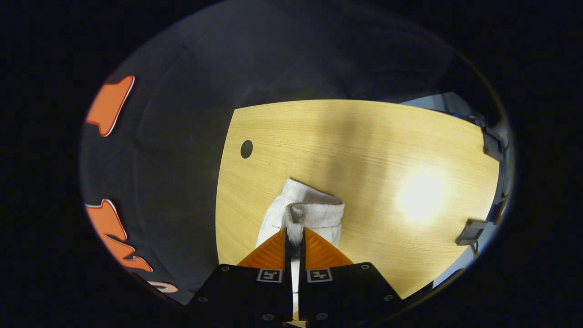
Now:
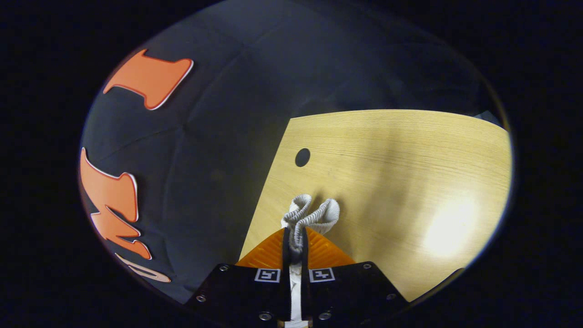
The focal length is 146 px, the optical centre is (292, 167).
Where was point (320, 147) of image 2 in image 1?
[260, 139]
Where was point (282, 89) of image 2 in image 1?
[225, 84]
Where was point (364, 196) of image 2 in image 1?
[301, 177]
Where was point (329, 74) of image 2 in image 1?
[270, 64]
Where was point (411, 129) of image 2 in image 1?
[339, 121]
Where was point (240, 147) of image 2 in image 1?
[192, 145]
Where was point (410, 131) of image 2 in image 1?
[337, 123]
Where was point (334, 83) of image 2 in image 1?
[274, 72]
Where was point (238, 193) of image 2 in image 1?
[198, 187]
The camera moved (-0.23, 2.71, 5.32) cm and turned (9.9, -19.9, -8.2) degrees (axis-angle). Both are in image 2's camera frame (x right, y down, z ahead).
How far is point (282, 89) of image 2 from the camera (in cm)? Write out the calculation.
In image 1: (225, 84)
Lens distortion: too large to triangulate
Depth ≈ 41.1 cm
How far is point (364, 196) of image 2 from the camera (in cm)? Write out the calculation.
In image 1: (301, 177)
Lens distortion: too large to triangulate
Depth ≈ 18.1 cm
